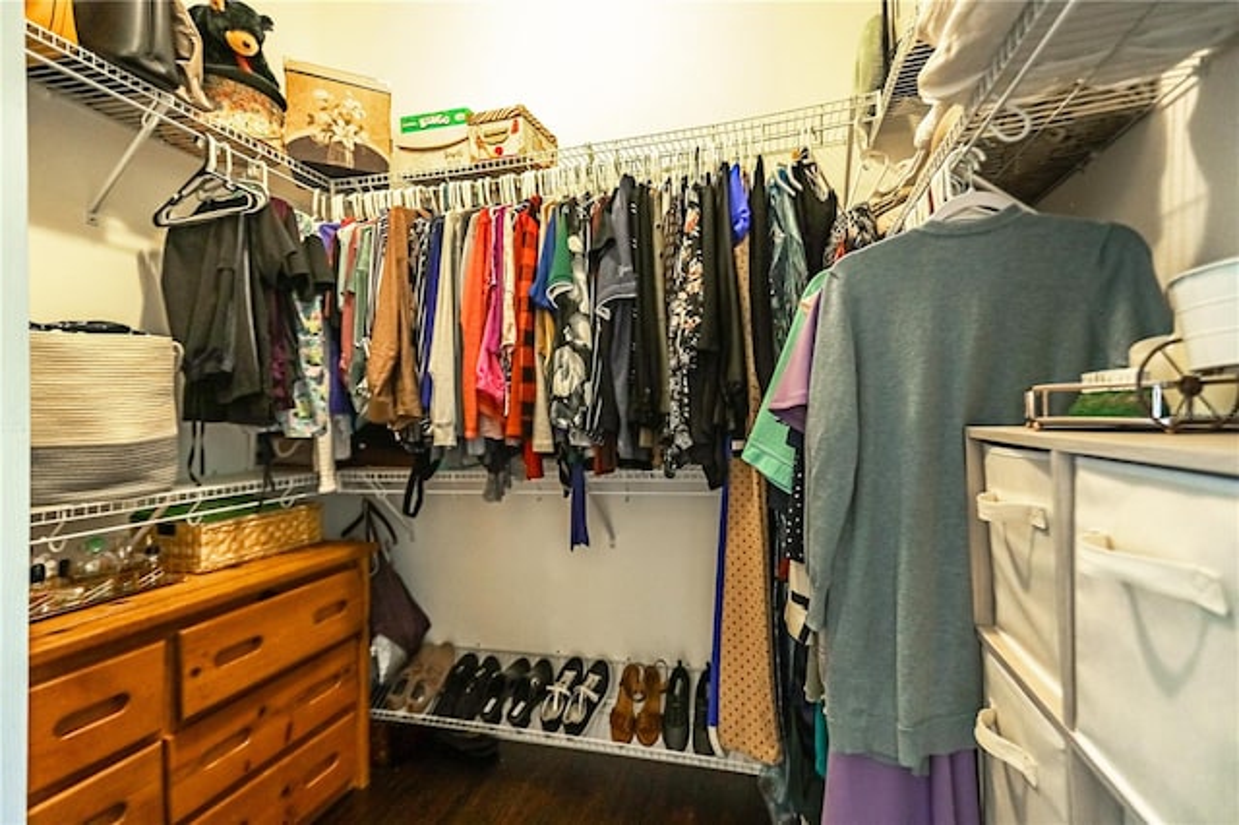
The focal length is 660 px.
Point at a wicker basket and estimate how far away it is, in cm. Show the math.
Pixel: (237, 539)
Endpoints: (159, 552), (322, 523)
Apparent size = √((322 − 159)² + (552 − 523)²) = 166 px
Real size ≈ 42.0 cm
Depth = focal length × real size / apparent size = 660 × 42.0 / 166 = 167.0 cm
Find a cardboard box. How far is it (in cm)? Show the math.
Pixel: (337, 121)
Endpoints: (285, 61), (388, 169)
Apparent size = √((388 − 285)² + (169 − 61)²) = 149 px
Real size ≈ 45.2 cm
Depth = focal length × real size / apparent size = 660 × 45.2 / 149 = 200.2 cm
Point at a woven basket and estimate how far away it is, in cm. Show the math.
Pixel: (101, 415)
Endpoints: (90, 500), (113, 334)
Apparent size = √((113 − 90)² + (500 − 334)²) = 168 px
Real size ≈ 34.5 cm
Depth = focal length × real size / apparent size = 660 × 34.5 / 168 = 135.5 cm
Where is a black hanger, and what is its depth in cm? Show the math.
Pixel: (210, 194)
Endpoints: (153, 217), (256, 184)
Apparent size = √((256 − 153)² + (217 − 184)²) = 108 px
Real size ≈ 27.5 cm
Depth = focal length × real size / apparent size = 660 × 27.5 / 108 = 168.1 cm
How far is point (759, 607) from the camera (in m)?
1.582
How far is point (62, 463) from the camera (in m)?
1.308
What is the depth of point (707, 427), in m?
1.502
